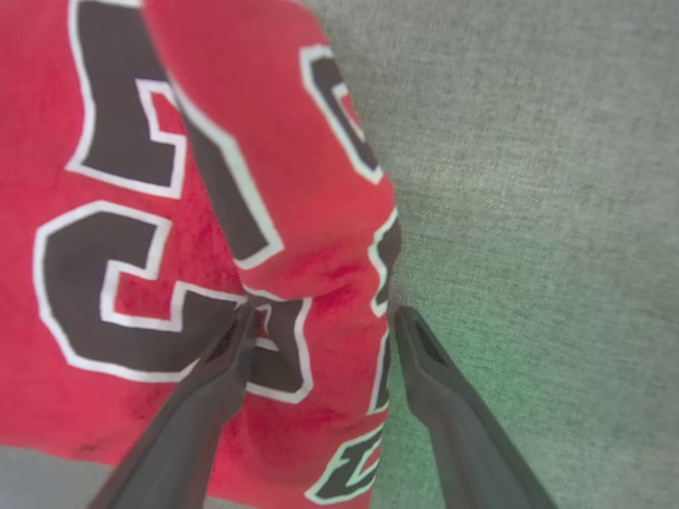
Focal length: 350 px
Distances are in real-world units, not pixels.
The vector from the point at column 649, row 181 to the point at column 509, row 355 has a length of 62 millimetres.
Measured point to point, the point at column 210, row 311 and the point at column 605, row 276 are 113 millimetres apart.
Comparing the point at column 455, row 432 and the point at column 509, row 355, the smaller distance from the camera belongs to the point at column 455, row 432.
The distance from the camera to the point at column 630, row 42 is 97 millimetres.
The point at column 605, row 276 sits 102 millimetres from the camera.
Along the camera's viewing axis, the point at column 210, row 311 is 98 millimetres out.
